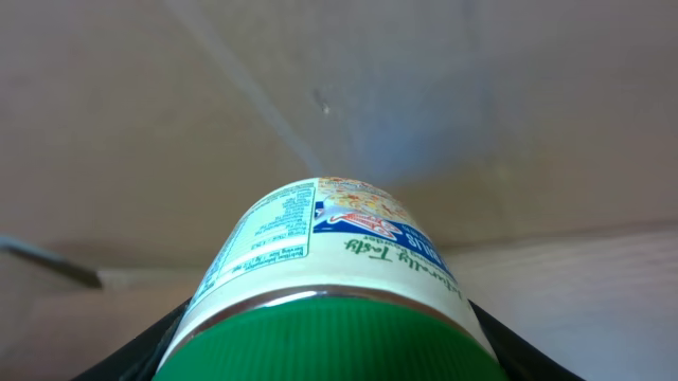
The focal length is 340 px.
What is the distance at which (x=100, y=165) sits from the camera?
1.091ft

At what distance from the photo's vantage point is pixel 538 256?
0.328 m

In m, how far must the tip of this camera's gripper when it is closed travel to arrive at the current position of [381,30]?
0.152

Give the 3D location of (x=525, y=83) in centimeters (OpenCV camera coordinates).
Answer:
(11.1, -6.2, 19.9)

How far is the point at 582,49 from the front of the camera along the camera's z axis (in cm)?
17.8

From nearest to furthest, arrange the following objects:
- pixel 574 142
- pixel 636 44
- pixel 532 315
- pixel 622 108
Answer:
pixel 636 44 → pixel 622 108 → pixel 574 142 → pixel 532 315

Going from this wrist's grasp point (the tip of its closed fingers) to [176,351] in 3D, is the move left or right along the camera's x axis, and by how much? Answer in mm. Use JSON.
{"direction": "left", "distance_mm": 30}

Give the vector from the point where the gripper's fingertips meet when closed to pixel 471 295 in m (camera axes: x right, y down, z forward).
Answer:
(0.133, 0.070, 0.240)

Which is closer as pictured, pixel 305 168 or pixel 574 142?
pixel 574 142

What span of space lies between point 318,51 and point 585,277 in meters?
0.299

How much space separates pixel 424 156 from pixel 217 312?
0.222 meters

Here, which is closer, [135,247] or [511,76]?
[511,76]

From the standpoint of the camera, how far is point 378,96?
0.221m

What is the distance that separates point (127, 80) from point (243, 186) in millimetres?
130

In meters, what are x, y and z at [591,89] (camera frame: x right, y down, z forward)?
(0.148, -0.058, 0.197)

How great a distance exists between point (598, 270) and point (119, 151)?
441mm

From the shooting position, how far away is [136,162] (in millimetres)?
320

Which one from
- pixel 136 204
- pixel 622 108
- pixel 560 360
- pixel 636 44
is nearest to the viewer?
pixel 636 44

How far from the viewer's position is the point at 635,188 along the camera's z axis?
0.261 metres

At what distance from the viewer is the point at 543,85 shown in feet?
0.652

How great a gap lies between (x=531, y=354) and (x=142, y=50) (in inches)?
9.86

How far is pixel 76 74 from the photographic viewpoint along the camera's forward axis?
0.241 meters

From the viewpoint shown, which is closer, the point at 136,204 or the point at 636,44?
the point at 636,44

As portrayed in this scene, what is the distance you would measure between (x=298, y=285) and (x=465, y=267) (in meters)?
0.329

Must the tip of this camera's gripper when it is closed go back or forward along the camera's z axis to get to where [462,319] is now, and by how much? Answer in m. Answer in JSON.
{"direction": "back", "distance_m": 0.026}

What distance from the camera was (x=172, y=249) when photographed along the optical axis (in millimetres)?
486

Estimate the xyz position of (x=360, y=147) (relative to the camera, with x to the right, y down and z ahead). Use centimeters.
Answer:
(1.9, -3.2, 26.3)
